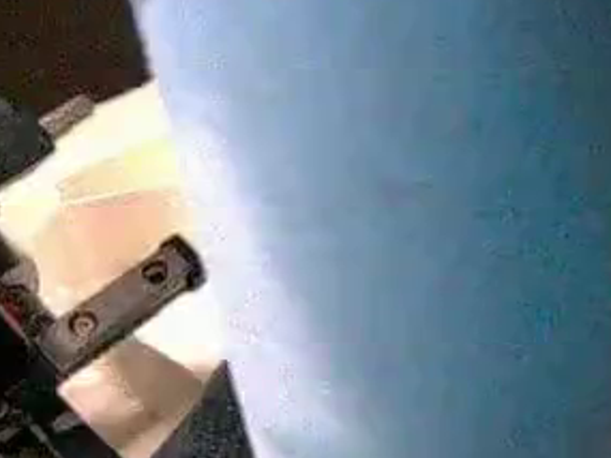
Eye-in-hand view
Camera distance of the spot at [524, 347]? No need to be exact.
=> ~2 inches
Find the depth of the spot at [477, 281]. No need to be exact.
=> ~2 inches
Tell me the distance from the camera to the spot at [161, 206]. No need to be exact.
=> ~13 inches
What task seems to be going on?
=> unclear from this close-up view
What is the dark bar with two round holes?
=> It looks like a finger or part of the robot's gripper.
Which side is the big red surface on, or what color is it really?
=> Blue
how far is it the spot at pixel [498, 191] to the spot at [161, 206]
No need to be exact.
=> ~11 inches
